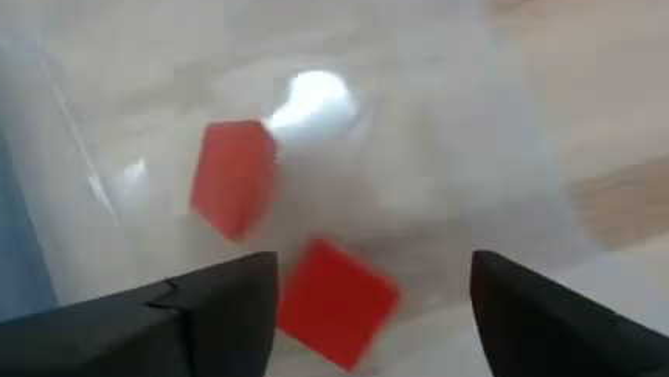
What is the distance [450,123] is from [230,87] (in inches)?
3.26

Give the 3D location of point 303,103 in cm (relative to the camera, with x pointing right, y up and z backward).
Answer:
(-1.1, 3.1, -18.5)

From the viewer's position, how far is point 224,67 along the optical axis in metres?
0.182

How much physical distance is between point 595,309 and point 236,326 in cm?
5.5

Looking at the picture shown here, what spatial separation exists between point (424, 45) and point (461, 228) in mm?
70

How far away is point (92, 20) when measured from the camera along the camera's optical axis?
0.586ft

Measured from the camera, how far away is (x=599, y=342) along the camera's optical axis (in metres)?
0.066

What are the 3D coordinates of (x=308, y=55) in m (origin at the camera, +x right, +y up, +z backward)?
(-0.010, 0.049, -0.185)

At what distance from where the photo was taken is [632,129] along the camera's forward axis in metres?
0.197

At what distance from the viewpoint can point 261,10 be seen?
18.4 cm

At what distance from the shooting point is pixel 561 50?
19.5cm

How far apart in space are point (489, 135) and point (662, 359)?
0.137 meters

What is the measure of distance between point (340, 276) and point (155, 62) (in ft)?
0.335

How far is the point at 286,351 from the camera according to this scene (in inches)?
7.22

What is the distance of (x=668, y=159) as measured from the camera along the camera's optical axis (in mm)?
198

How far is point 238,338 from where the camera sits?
0.078 m

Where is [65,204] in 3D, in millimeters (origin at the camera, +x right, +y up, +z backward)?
(-96, -5, -177)

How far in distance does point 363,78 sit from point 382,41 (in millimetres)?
16
